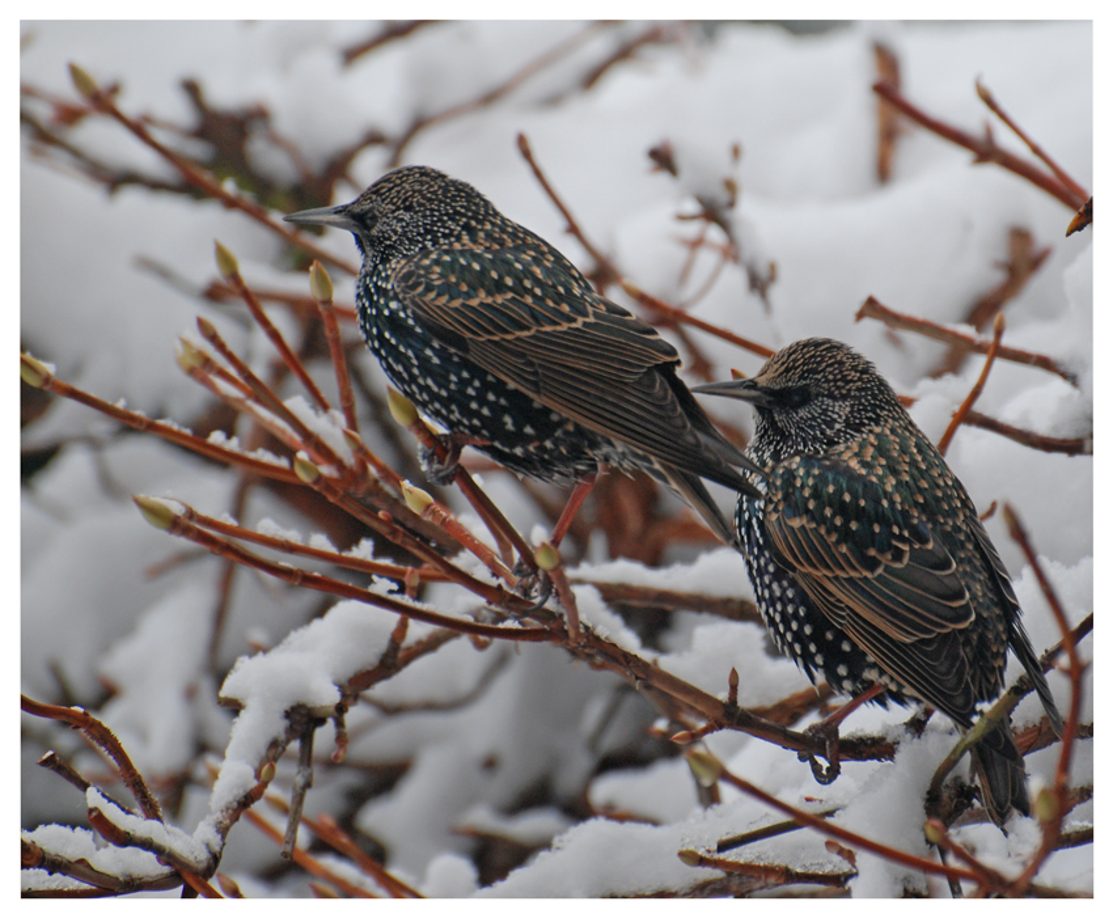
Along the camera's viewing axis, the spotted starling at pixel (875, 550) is 49.7 centimetres out.
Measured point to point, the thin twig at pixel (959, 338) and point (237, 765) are 29.3 centimetres apart.
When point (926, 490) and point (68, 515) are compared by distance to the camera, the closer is point (926, 490).
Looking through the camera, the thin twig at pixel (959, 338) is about 52.9 centimetres away.
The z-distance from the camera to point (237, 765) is 50.0 centimetres.
